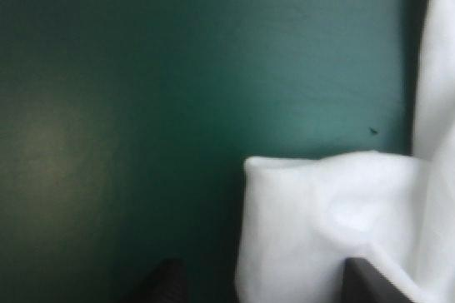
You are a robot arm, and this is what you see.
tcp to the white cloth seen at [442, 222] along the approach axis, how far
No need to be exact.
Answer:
Approximately 0.01 m
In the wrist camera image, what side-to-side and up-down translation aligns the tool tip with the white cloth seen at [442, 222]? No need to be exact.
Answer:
Right by 0.05 m, then up by 0.02 m
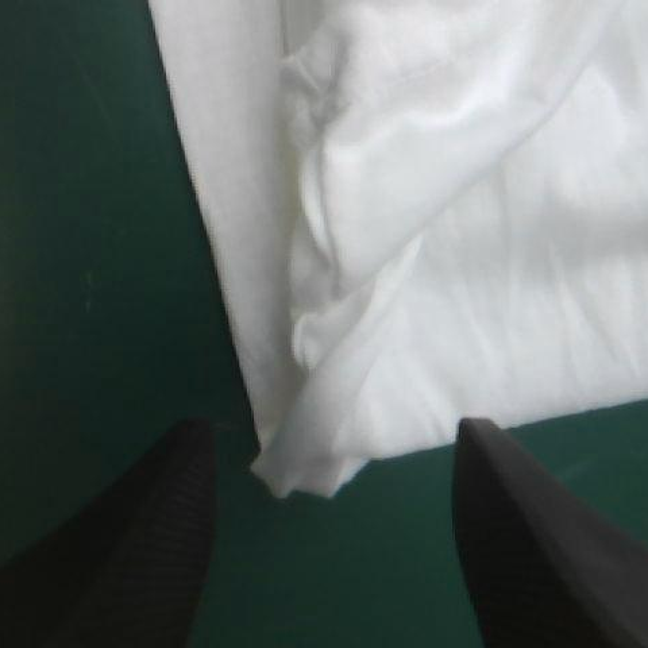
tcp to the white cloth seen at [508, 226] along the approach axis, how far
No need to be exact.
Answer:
Approximately 0.07 m
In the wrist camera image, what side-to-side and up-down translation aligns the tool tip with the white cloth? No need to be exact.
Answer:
Right by 0.04 m, then up by 0.03 m
